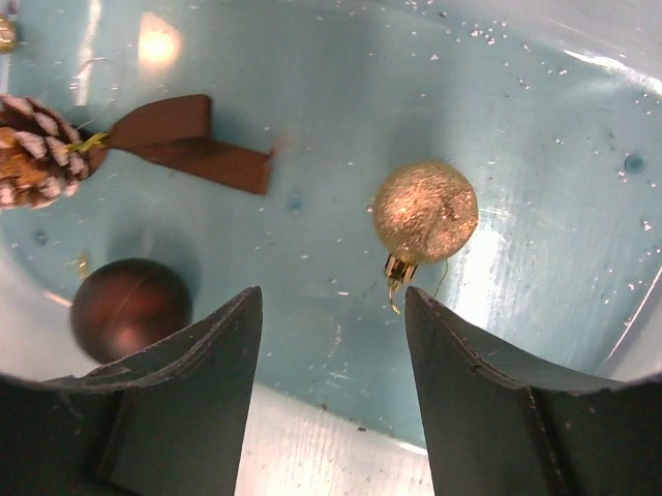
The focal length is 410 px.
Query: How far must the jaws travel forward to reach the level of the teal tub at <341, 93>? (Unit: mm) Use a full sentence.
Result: In the gripper's forward direction, the gap from the tips to the teal tub at <341, 93> measures 69 mm.
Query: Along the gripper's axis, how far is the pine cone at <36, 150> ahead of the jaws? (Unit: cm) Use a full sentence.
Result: Only counting the approach direction, the pine cone at <36, 150> is forward of the fingertip plane by 4.4 cm.
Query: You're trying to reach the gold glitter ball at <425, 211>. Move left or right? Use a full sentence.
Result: To reach the gold glitter ball at <425, 211>, the hand has to go right.
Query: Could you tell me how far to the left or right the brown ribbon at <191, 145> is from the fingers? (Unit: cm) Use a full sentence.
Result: Measured left/right from the fingertips, the brown ribbon at <191, 145> sits 5.7 cm left.
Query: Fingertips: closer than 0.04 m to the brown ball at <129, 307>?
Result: No
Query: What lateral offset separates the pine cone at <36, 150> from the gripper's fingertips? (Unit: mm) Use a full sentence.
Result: The sideways correction needed to align the end effector with the pine cone at <36, 150> is 112 mm left.
